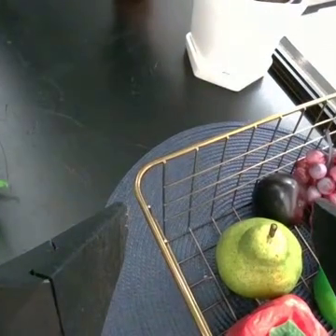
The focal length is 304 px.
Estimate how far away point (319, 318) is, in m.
0.299
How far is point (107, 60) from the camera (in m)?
0.422
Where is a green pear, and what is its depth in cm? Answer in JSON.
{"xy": [260, 257], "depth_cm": 24.1}
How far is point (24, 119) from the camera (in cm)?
35.4
